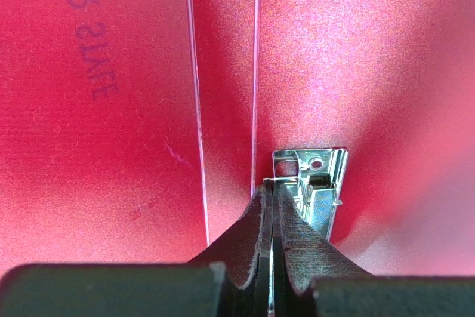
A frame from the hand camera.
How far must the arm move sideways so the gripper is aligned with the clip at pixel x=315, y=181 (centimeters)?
1.7 centimeters to the right
